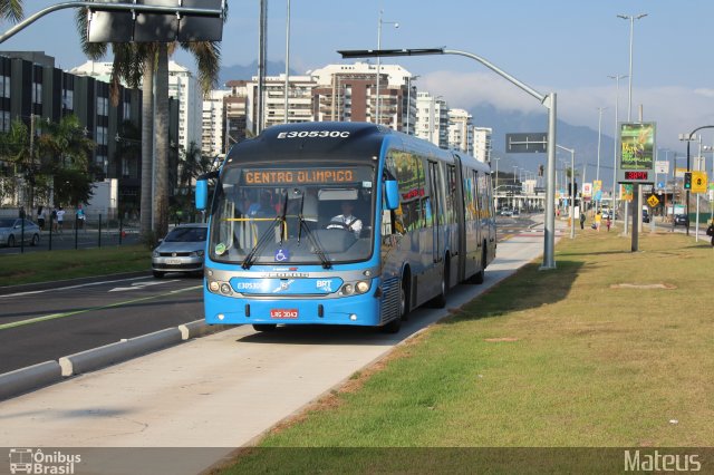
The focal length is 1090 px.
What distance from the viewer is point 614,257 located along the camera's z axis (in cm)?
4262

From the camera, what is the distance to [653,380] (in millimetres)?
11055

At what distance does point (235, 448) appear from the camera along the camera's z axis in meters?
8.60

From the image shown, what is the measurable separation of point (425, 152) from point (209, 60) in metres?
23.7

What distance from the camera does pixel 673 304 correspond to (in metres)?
20.5

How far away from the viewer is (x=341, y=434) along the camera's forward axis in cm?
884

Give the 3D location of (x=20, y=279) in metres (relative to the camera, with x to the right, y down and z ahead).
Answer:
(-8.82, 1.10, 28.53)

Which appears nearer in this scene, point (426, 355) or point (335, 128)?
point (426, 355)

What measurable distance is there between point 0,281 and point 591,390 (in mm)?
20636

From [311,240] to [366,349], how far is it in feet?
5.81

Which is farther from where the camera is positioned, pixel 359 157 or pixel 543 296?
pixel 543 296

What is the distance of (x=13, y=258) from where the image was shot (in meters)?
35.0

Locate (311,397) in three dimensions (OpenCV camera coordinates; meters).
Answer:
(-0.47, 1.68, 11.43)

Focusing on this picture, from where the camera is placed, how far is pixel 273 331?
18.0 meters

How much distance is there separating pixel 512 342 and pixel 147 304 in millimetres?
10179

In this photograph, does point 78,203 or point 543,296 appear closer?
point 543,296

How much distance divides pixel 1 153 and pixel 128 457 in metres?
65.8

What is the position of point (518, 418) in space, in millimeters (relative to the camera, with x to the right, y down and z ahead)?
(1366, 1537, 9227)

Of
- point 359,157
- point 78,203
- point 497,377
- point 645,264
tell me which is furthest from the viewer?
point 78,203

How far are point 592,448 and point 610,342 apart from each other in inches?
261

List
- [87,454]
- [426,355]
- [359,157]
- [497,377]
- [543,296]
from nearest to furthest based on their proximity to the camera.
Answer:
[87,454] → [497,377] → [426,355] → [359,157] → [543,296]

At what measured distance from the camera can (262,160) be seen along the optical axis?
1650 cm

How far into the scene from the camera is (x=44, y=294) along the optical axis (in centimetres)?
2566
